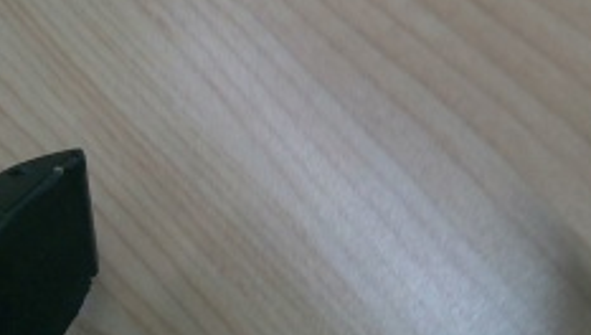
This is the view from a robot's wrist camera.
Of the spot at column 57, row 194 and the spot at column 34, row 97, which sits deeper in the scene? Answer: spot at column 34, row 97
Of the spot at column 201, row 112 and the spot at column 24, row 214, which sits deeper in the scene? Answer: spot at column 201, row 112
Distance from the spot at column 450, row 156 to the spot at column 176, row 211? Use centimeters. No need to be exact. Leave out the unit. Answer: 6
Quick one: depth of the spot at column 323, row 161? Use centimeters. No need to be exact. Leave out the unit. Answer: 12
How much distance separates the camera from the spot at column 176, row 211? Use centimeters. No need to be exact. Leave out the unit. Answer: 12
Give the depth of the spot at column 450, row 156 relative to the camera. Use centimeters. No need to be exact. Leave out the unit. Answer: 12
